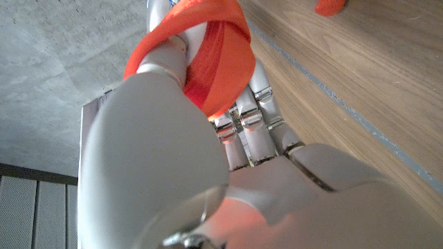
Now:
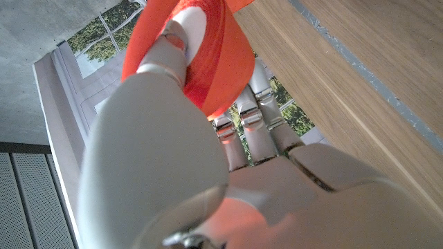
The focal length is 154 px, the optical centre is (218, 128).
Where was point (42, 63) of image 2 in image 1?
[89, 106]
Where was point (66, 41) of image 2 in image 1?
[112, 90]
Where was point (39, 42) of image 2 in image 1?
[92, 90]
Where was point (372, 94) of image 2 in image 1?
[398, 163]
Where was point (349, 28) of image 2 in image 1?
[365, 102]
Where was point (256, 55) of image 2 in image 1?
hidden
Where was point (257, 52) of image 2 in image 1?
hidden
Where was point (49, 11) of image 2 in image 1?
[106, 68]
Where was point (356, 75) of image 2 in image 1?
[378, 143]
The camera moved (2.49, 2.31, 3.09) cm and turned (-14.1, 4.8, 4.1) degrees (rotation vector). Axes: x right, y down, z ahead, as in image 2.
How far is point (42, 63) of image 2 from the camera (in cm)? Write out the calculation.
In image 1: (89, 106)
Lens distortion: small, but non-square pixels can throw off triangulation
Depth by eye ≈ 75.0 cm
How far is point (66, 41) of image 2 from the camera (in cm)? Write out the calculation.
In image 1: (112, 90)
Lens distortion: small, but non-square pixels can throw off triangulation
Depth by eye ≈ 75.3 cm
